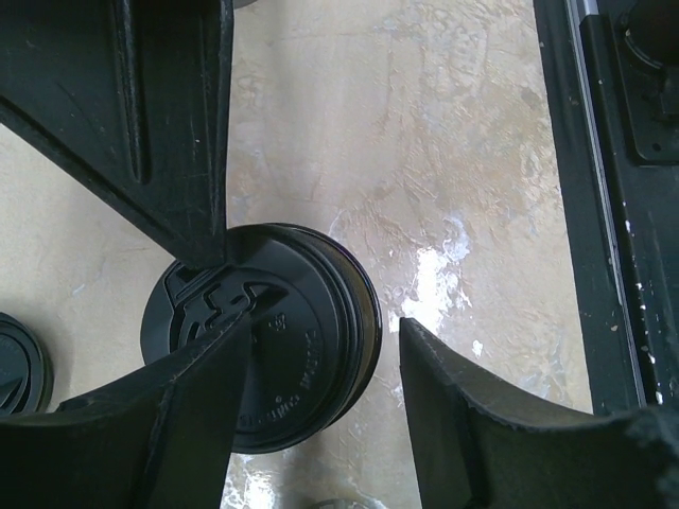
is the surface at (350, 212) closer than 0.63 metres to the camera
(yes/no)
Yes.
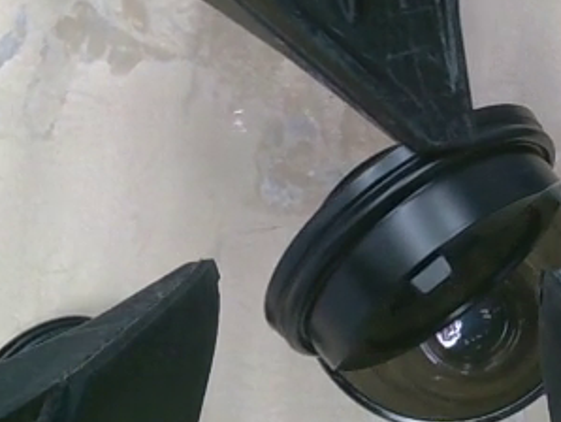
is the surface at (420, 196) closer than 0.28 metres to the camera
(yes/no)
Yes.
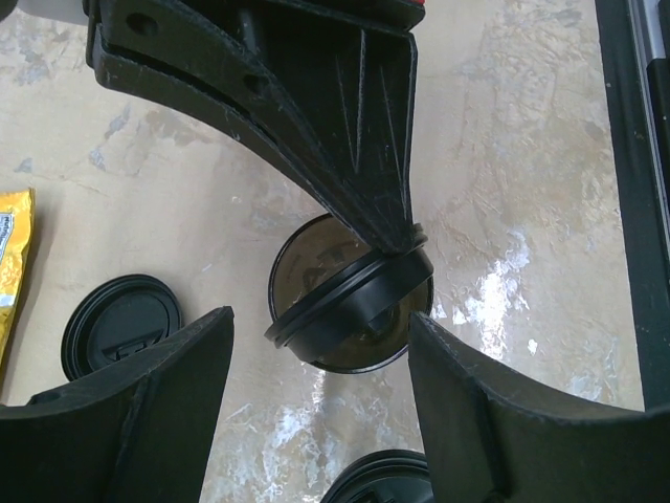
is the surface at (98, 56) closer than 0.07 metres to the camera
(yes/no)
No.
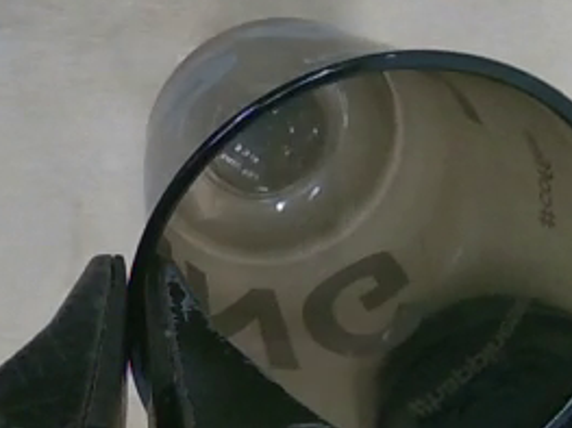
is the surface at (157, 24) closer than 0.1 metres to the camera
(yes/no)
No.
